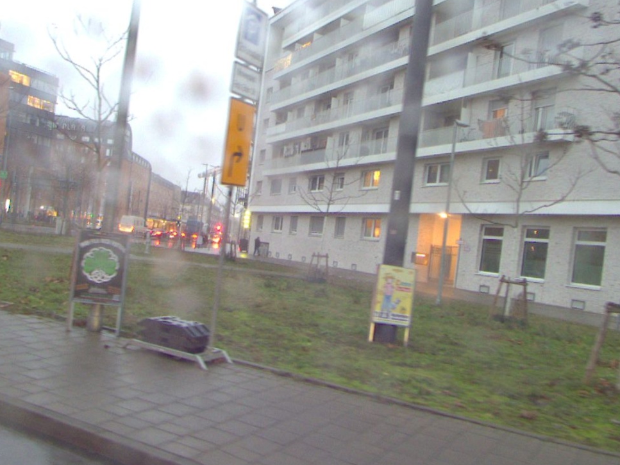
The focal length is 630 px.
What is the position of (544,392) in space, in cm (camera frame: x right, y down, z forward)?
(275, 182, 763)

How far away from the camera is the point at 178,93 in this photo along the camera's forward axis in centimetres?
676

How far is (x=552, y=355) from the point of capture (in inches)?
440

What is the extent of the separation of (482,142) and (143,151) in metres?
27.1

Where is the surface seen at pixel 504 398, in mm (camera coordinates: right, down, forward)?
(2229, 1850, 7429)

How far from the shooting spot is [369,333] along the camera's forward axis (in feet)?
34.9

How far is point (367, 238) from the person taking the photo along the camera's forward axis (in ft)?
138

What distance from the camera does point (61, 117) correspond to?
38.3ft

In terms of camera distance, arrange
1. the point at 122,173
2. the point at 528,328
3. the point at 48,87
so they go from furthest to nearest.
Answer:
the point at 528,328
the point at 48,87
the point at 122,173

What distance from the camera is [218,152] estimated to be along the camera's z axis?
6.79 m

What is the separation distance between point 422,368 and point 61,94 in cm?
881

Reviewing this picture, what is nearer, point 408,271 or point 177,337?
point 177,337

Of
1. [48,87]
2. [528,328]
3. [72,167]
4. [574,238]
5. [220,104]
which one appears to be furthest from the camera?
[72,167]

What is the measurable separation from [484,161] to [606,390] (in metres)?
25.4

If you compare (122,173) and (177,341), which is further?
(122,173)

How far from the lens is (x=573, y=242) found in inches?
1091

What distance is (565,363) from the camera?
10431 mm

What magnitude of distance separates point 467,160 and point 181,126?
28.3 metres

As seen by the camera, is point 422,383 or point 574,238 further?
point 574,238

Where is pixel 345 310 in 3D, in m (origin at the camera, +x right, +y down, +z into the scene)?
(0.77, 1.70, 14.31)

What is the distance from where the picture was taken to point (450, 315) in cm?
1651

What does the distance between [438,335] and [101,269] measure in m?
6.31

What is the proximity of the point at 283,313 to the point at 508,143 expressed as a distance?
68.5 ft
